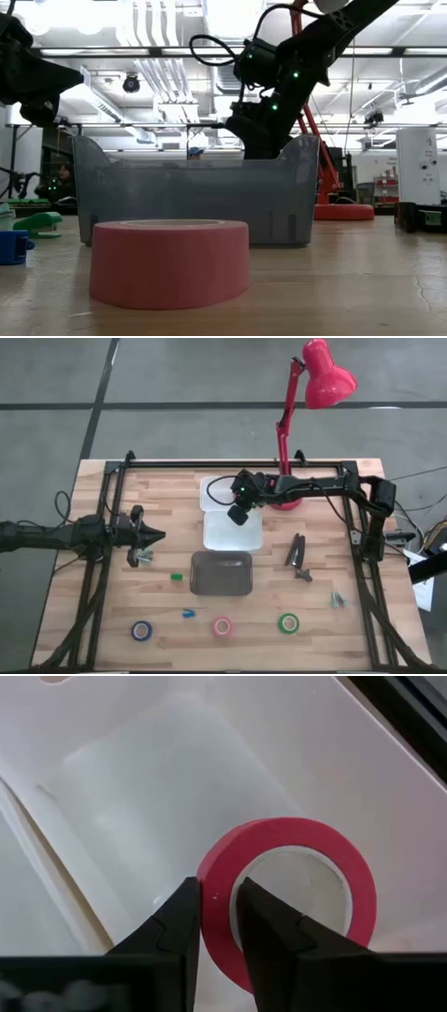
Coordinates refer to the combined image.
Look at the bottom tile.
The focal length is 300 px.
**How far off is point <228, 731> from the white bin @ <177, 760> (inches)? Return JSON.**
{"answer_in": 1.6}

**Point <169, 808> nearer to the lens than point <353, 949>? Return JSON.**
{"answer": false}

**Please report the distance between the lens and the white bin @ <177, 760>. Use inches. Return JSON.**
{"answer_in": 7.8}

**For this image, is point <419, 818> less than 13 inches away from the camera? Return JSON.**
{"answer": true}

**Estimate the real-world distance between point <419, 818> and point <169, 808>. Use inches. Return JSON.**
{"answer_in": 5.1}

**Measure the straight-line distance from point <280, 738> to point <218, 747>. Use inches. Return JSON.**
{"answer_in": 1.6}

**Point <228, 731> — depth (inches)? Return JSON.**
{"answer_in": 8.0}

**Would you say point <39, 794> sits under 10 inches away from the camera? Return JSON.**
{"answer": true}

